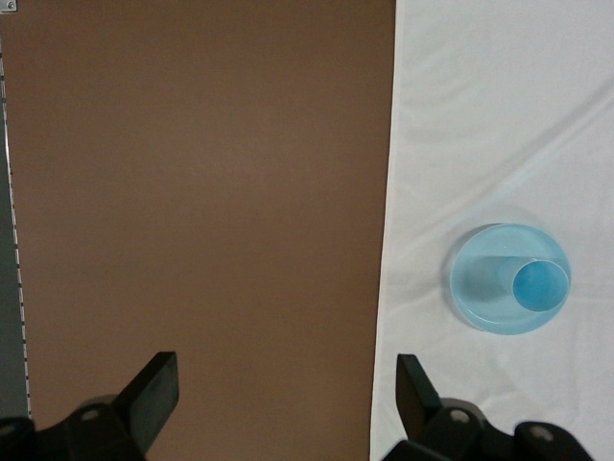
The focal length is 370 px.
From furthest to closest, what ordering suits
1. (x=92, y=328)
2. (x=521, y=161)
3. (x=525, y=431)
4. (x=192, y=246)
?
1. (x=92, y=328)
2. (x=192, y=246)
3. (x=521, y=161)
4. (x=525, y=431)

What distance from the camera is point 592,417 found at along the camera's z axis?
2.042 feet

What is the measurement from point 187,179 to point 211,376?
0.372 m

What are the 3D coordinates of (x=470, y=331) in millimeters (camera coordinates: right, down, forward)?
(274, 166, 631)

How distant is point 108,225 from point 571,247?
80.6cm

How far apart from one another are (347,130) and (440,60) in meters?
0.180

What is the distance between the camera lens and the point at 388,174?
2.025ft

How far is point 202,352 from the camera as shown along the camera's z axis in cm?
70.1

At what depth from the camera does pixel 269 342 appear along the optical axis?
68.1cm

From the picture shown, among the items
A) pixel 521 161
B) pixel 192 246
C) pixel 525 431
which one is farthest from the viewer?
pixel 192 246

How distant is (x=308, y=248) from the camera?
650 mm

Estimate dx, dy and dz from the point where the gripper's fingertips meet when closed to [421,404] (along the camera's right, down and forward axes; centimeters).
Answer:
(4.5, -1.0, -5.0)

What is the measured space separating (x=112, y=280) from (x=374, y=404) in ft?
1.777

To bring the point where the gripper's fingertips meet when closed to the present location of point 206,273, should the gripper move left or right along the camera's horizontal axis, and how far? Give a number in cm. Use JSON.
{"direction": "left", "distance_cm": 17.8}

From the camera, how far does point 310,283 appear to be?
0.657 meters

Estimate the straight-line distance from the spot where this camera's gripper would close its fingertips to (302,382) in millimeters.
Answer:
559

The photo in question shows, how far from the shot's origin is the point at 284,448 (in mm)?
705

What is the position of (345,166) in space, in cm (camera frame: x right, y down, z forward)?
(6.0, -11.4, 62.5)

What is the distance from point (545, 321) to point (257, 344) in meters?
0.495

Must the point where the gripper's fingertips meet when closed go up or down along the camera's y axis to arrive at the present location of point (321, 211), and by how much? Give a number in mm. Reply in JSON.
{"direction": "up", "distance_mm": 101}

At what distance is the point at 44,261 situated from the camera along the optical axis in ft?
2.359

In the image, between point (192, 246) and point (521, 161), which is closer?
point (521, 161)

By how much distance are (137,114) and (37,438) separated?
2.173 feet

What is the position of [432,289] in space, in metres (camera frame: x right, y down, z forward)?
(0.208, 0.093, 0.631)

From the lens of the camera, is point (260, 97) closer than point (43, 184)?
Yes

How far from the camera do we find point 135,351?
0.719 m

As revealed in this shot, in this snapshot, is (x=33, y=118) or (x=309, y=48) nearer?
(x=309, y=48)
